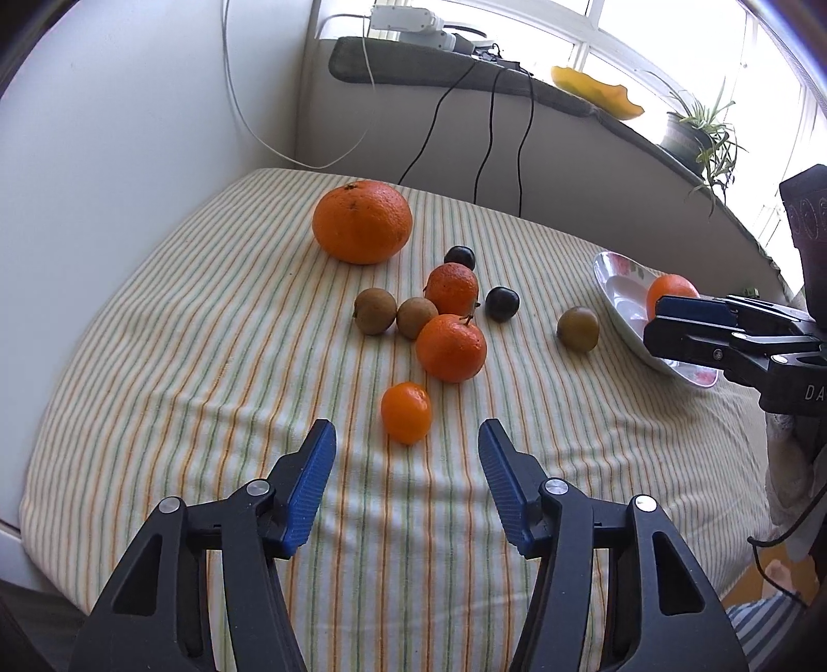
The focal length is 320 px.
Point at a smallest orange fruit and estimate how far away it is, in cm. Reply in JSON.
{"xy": [407, 419], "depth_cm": 13.6}
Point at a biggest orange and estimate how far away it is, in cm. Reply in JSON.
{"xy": [362, 222], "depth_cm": 19.4}
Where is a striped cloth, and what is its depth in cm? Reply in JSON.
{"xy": [206, 362], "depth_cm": 14.7}
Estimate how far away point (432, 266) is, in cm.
24.7
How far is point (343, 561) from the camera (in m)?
0.101
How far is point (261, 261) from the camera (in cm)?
21.0
